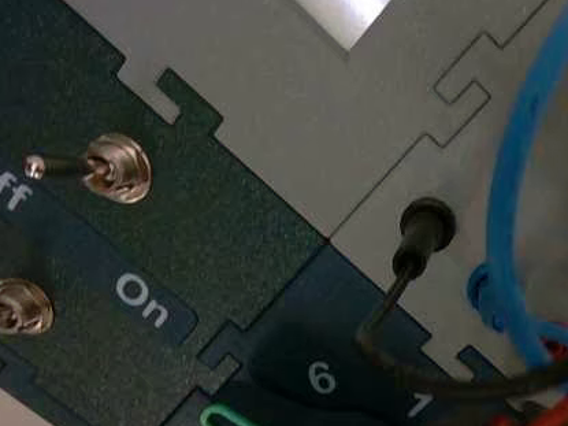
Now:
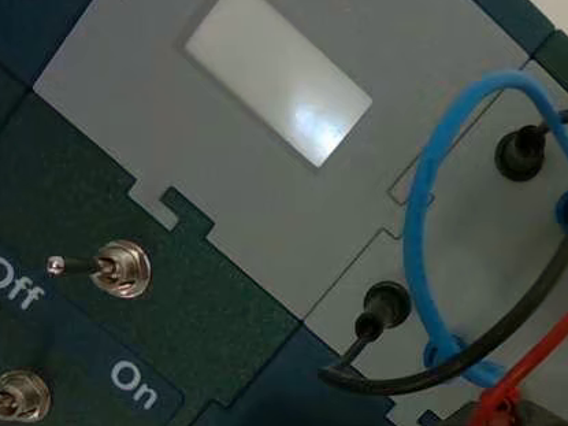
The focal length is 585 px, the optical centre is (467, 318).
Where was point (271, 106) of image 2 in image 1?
out of view
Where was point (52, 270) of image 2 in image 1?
[32, 174]
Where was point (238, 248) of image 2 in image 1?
[252, 150]
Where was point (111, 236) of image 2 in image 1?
[101, 127]
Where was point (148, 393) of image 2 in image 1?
[158, 310]
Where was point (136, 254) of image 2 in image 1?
[132, 151]
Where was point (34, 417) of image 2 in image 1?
[37, 329]
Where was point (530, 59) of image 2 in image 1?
out of view
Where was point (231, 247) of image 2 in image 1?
[243, 148]
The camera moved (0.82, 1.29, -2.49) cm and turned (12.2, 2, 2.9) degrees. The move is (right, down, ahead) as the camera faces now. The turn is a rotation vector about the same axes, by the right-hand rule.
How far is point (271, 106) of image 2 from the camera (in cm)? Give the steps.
Match in image 1: out of view, so can't triangulate
Depth by eye ≈ 16.4 cm
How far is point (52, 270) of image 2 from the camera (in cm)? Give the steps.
Match in image 1: (32, 174)
Lens distortion: too large to triangulate
Depth by eye ≈ 15.0 cm
